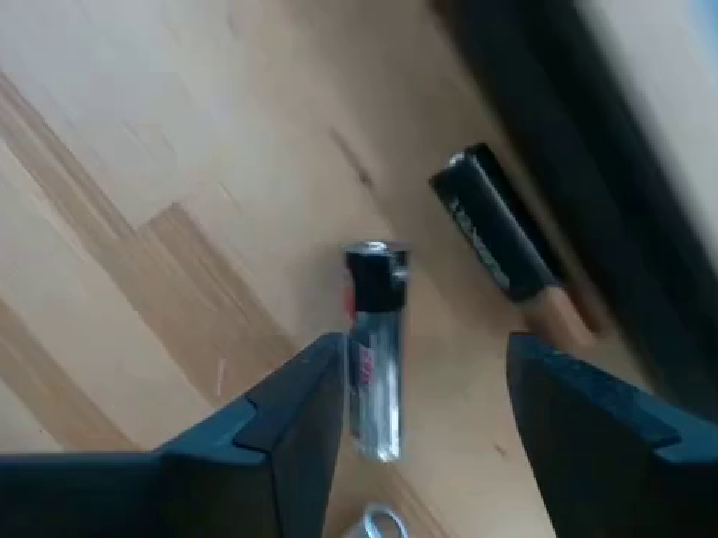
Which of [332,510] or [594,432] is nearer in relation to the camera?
[594,432]

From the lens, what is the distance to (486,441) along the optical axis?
0.408 ft

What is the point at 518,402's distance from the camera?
9.5 cm

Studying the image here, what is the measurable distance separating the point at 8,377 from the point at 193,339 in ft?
0.175

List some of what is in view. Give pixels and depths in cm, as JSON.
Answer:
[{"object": "silvery battery", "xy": [377, 366], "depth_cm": 11.3}, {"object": "dark battery", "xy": [498, 238], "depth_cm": 10.2}]

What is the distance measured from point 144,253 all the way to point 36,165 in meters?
0.032

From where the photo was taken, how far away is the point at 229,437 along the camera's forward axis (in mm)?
62

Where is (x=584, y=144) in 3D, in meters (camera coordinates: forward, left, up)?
(0.091, -0.044, 0.024)

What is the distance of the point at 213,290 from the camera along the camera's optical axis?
4.79 inches

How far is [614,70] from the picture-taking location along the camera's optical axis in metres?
0.086

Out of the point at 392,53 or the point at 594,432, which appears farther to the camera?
the point at 392,53

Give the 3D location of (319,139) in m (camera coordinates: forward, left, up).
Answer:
(0.110, 0.009, 0.029)

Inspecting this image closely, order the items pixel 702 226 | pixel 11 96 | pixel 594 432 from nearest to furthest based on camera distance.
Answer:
pixel 594 432
pixel 702 226
pixel 11 96

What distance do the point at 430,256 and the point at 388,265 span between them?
0.013m

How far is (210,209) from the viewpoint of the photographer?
117 mm

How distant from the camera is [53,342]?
5.11 inches

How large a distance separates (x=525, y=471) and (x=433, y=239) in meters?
0.067

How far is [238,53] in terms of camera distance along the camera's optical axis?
10.7cm
